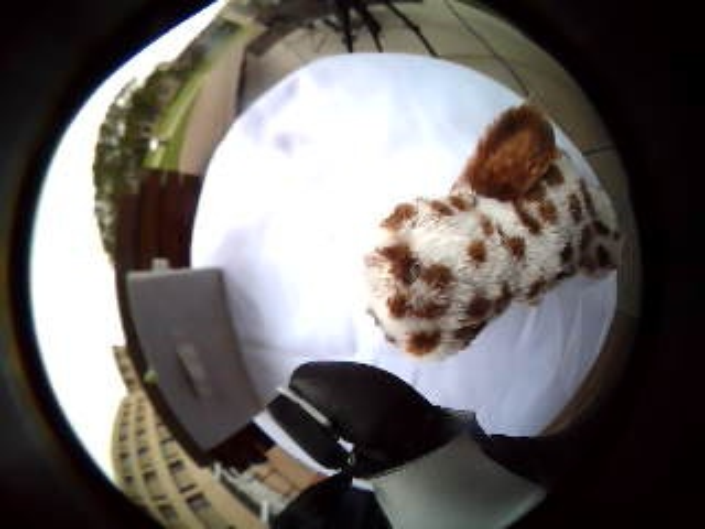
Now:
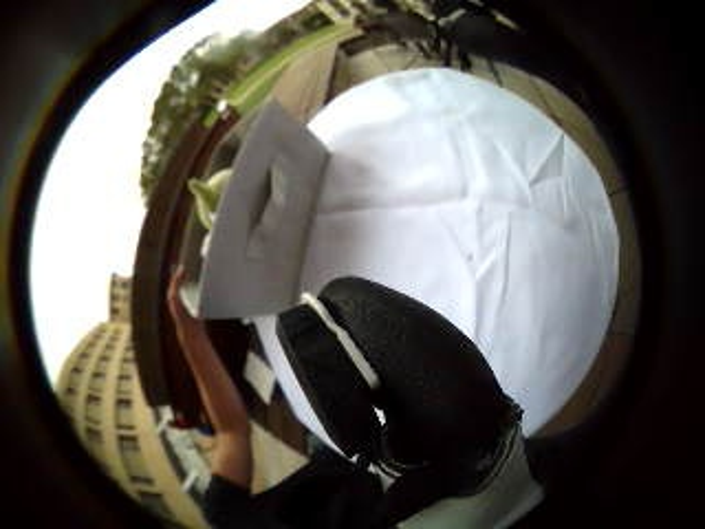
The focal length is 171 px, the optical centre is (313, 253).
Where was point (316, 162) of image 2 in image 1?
[212, 298]
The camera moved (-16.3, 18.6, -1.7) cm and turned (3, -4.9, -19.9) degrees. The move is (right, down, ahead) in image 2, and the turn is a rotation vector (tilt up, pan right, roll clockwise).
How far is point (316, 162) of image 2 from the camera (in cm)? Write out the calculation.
Match in image 1: (212, 298)
Lens distortion: too large to triangulate
Depth ≈ 27.1 cm
